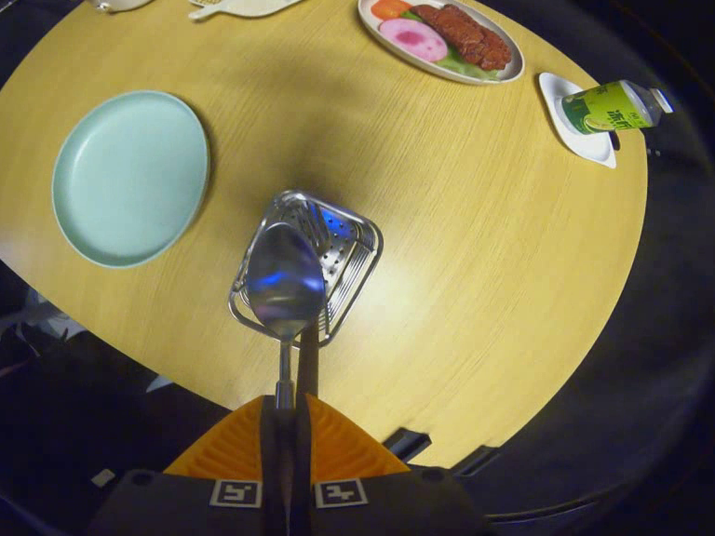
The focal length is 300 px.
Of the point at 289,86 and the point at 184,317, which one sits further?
the point at 184,317

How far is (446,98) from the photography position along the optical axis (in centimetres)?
26.6

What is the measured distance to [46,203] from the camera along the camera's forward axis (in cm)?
22.4

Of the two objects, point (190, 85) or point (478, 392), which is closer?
point (190, 85)

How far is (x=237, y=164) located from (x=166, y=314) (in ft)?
0.646

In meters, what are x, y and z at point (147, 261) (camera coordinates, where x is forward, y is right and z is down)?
(0.263, -0.216, -0.010)

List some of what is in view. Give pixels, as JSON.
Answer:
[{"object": "shiny metal spoon", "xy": [284, 282]}, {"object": "silver wire cutlery holder", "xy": [342, 248]}]

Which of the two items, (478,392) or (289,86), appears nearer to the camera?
(289,86)

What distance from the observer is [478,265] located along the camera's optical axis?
0.295 metres

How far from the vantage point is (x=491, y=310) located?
30.5cm

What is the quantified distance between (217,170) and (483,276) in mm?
289

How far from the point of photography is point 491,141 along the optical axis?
27.7 cm

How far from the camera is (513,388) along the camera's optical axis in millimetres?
330

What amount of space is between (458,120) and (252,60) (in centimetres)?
22.5

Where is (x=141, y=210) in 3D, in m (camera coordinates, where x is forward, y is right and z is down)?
(0.247, -0.214, -0.071)

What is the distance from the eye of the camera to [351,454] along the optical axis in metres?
0.087

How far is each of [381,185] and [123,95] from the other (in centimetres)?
29.3

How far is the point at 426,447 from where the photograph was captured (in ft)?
1.045
